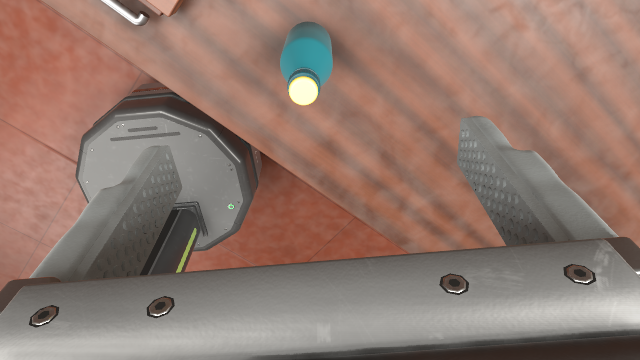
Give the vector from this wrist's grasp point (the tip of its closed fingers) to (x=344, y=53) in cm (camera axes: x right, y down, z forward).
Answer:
(3.2, -14.7, 35.3)

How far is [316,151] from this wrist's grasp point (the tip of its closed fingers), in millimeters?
426

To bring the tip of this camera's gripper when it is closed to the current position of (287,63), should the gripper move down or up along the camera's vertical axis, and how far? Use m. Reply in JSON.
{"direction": "up", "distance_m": 0.105}

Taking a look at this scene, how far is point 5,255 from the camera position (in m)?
1.717

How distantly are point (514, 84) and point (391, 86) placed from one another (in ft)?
0.519

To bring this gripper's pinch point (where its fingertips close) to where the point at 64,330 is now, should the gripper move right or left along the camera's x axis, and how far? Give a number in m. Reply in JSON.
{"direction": "left", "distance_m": 0.041}

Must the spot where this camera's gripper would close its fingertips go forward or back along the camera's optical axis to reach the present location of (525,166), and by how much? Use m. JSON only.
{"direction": "back", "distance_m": 0.042}

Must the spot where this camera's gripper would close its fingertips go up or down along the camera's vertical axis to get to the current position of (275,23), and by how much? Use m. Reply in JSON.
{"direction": "up", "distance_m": 0.177}

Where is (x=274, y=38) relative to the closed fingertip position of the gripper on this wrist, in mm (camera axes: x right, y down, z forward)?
(-54, -162, 343)

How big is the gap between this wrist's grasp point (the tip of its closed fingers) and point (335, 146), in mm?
423

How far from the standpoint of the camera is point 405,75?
530mm

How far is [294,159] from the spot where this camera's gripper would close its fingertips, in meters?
0.434

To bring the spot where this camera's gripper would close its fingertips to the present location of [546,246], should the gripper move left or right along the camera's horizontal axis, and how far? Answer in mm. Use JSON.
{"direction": "right", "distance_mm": 43}

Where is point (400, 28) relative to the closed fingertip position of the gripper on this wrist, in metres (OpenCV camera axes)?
(0.099, -0.172, 0.337)

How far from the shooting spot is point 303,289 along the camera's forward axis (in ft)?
0.237

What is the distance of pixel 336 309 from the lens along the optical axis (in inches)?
2.67

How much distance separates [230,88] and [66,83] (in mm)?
1070

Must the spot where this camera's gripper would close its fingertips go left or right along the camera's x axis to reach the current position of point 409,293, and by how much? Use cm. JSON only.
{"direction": "right", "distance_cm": 1.7}

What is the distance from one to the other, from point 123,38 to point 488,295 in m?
0.549

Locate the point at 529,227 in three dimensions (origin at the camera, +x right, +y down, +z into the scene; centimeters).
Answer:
(5.4, 1.2, 10.8)
